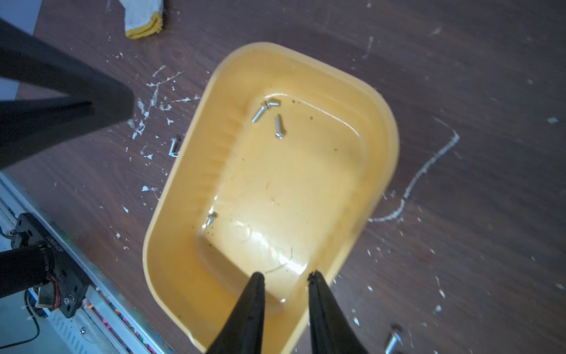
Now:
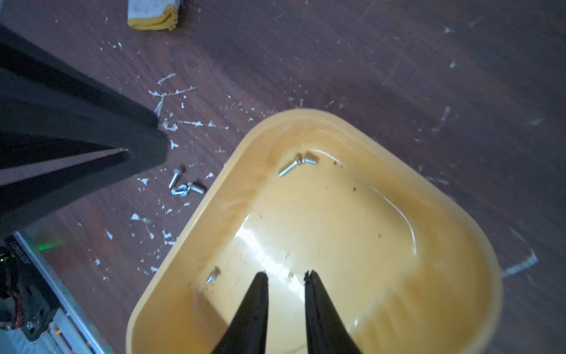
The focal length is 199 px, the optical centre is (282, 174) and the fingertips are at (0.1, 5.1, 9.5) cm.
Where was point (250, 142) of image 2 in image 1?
[215, 78]
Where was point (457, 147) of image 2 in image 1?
[384, 65]
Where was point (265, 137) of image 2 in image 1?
[228, 74]
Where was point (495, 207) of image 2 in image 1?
[419, 104]
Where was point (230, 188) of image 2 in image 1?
[207, 130]
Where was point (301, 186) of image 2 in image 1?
[270, 127]
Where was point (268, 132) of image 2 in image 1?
[228, 69]
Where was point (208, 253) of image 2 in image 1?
[202, 198]
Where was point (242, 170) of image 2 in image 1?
[215, 110]
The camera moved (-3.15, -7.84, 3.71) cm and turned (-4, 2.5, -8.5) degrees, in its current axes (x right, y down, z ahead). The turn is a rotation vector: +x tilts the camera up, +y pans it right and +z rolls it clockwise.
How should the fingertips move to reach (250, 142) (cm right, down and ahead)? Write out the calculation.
Match in image 1: (215, 78)
Lens distortion: small
With the camera's turn undone = (215, 78) rotated by (4, -2.5, 8.5) degrees = (219, 49)
Shift in y = 49 - 142 = -93 px
Pixels from centre = 49 - 174 = -125 px
Depth = (focal length * move down - pixels from centre * move ahead) / shift = (199 * (-7.84) - (-125) * 3.71) / (-93) = (-1560.16 - (-463.75)) / (-93) = -1096.41 / (-93) = 11.8 cm
Right of the camera = (x - centre x) * depth / focal length = (250 - 282) * 11.8 / 199 = -1.9 cm
Down from the camera = (y - centre y) * depth / focal length = (142 - 174) * 11.8 / 199 = -1.9 cm
Offset = (right, down, depth) - fingertips = (-1.9, -1.9, 11.8) - (0.1, 5.1, 9.5) = (-2.0, -7.0, 2.3) cm
Between the fingers? no
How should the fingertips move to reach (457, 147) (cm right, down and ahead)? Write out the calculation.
Match in image 1: (384, 65)
Lens distortion: small, but non-square pixels can throw off triangulation
Estimated depth ≈ 15.5 cm
Right of the camera ≈ 13.7 cm
Down from the camera ≈ -1.9 cm
Offset = (right, down, depth) - fingertips = (13.7, -1.9, 15.5) - (0.1, 5.1, 9.5) = (13.6, -7.0, 6.0) cm
Between the fingers? no
